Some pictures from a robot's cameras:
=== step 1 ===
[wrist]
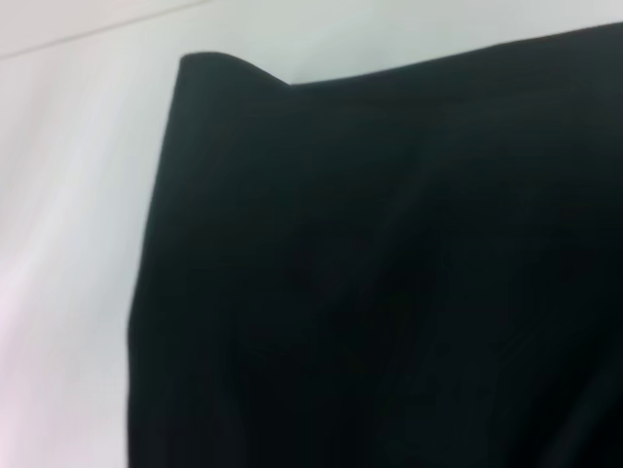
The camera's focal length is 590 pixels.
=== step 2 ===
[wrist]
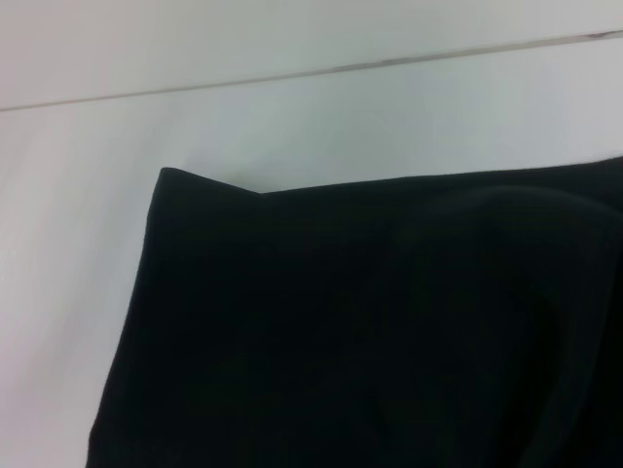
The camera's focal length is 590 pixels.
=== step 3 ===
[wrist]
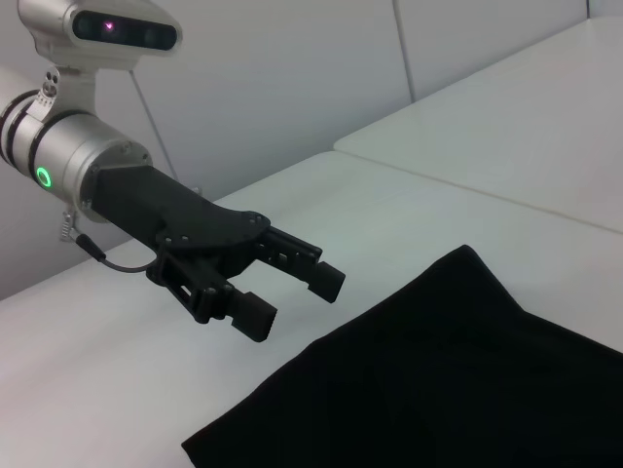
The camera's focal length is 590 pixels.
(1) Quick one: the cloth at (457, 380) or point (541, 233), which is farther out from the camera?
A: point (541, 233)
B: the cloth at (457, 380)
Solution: A: point (541, 233)
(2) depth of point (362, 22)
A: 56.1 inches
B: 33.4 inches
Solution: B: 33.4 inches
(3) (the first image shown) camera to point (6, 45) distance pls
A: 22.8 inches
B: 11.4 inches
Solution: A: 22.8 inches
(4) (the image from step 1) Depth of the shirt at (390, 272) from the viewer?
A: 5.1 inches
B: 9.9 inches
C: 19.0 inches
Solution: B: 9.9 inches
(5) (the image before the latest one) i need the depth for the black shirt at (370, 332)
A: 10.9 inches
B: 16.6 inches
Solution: A: 10.9 inches
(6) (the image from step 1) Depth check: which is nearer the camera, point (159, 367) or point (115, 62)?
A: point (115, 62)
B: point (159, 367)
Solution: B: point (159, 367)
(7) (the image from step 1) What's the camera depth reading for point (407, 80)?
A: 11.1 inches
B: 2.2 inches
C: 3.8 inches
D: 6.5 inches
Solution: A: 11.1 inches
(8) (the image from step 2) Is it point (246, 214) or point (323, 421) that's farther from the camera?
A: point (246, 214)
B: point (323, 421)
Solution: A: point (246, 214)
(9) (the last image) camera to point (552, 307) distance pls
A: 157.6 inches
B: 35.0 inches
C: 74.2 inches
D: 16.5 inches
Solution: D: 16.5 inches
